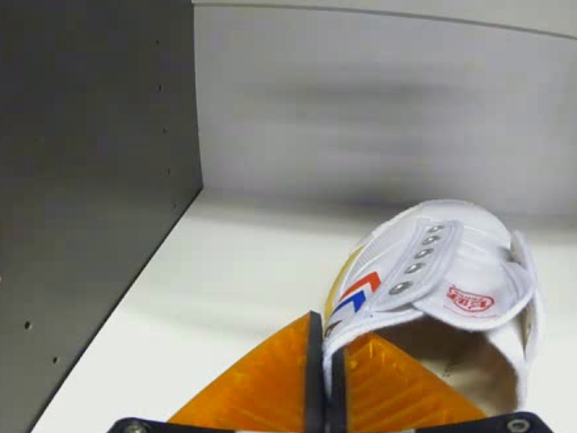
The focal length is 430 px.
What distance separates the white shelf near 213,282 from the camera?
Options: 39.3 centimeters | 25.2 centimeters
25.2 centimeters

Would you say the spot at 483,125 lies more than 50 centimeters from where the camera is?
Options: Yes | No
No

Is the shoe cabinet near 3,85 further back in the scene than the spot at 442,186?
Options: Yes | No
No

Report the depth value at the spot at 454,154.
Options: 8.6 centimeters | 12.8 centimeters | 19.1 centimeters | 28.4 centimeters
28.4 centimeters

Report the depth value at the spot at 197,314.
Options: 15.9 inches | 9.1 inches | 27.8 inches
9.1 inches

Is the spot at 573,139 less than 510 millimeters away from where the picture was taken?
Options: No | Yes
Yes

